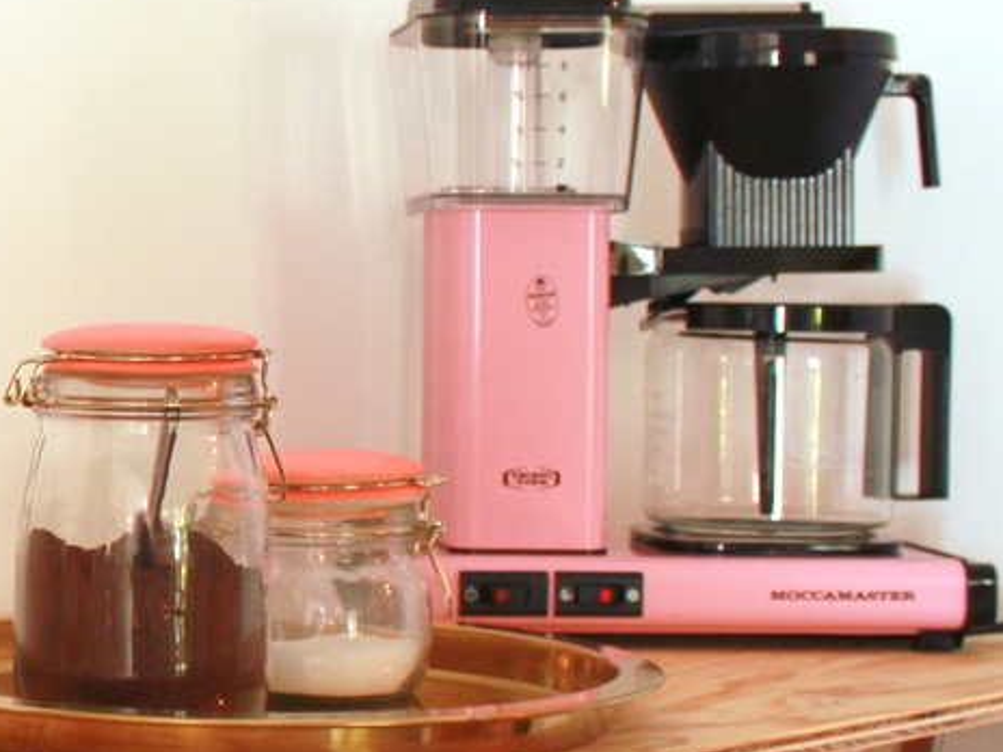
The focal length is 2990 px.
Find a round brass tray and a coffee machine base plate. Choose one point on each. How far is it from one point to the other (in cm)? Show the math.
Round brass tray: at (411, 735), depth ≈ 123.2 cm
Coffee machine base plate: at (727, 593), depth ≈ 159.7 cm
Difference in the image plane ≈ 17.4 cm
Depth difference = 159.7 - 123.2 = 36.5 cm
Straight-line distance = sqrt(difference in the image plane^2 + depth difference^2) = sqrt(17.4^2 + 36.5^2) = 40.4 cm
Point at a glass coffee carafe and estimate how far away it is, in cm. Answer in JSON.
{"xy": [792, 422], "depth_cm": 170.8}
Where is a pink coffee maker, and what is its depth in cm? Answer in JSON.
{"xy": [560, 277], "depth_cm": 162.5}
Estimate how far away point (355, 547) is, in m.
1.342
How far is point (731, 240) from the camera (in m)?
1.655
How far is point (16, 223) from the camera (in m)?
1.627
